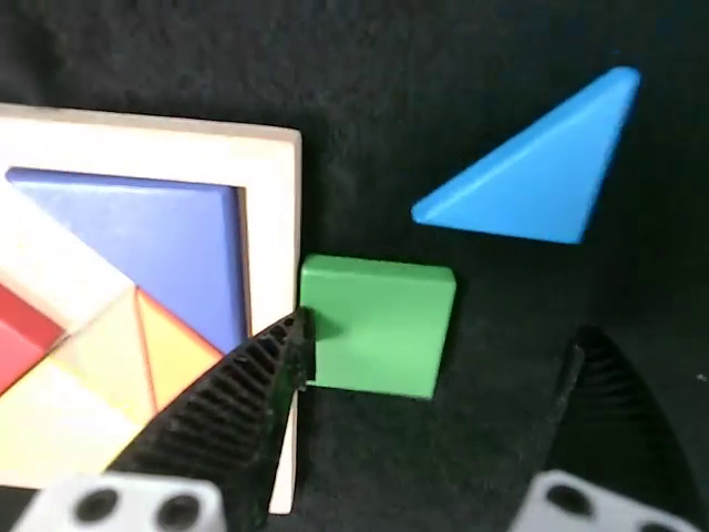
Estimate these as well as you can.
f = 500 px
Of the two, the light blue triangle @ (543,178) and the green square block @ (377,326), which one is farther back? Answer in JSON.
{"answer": "green square block"}
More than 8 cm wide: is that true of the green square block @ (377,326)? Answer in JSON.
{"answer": false}
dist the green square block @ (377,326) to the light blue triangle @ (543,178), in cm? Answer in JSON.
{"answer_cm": 5}
